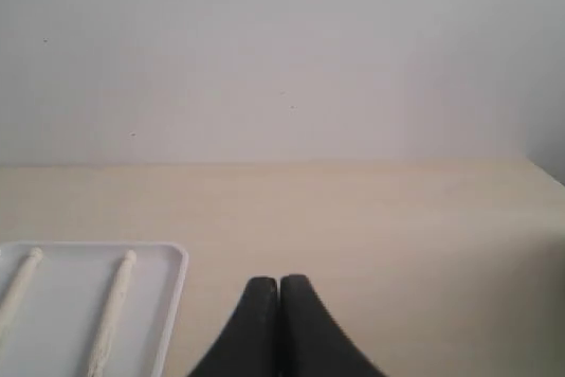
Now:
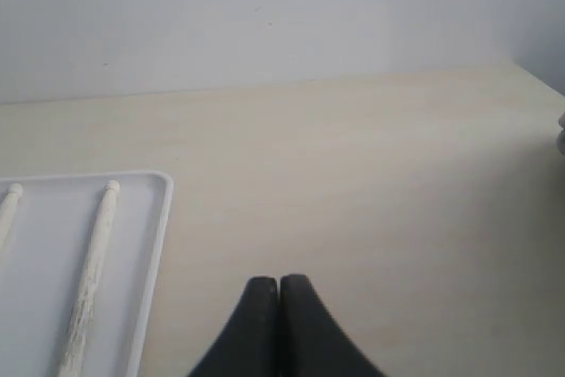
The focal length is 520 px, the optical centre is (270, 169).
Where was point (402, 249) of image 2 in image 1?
[415, 342]
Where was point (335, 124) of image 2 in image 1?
[350, 207]
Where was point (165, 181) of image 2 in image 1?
[181, 254]
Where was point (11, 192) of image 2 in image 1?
[31, 255]
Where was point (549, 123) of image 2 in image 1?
[563, 222]
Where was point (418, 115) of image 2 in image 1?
[432, 204]
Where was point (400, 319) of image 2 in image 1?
out of view
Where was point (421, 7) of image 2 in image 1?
[437, 101]
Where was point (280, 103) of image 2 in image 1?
[297, 182]
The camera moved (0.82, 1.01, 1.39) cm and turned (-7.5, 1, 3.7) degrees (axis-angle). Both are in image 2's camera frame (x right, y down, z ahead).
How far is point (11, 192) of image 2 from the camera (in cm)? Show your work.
Same point in image 1: (31, 255)
Lens distortion: small
With the camera's turn undone = (31, 255) rotated by (7.5, -1, -3.7) degrees = (27, 202)
Shift in x = 27 - 11 = 16 px
Pixels from centre = 27 - 270 = -243 px
Depth = (focal length * move right - pixels from centre * move ahead) / shift = (520 * 0.82 - (-243) * 1.39) / 16 = (426.4 - (-337.77)) / 16 = 764.17 / 16 = 47.8 cm
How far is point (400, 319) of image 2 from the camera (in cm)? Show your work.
Same point in image 1: out of view, so can't triangulate
Depth ≈ 34.3 cm
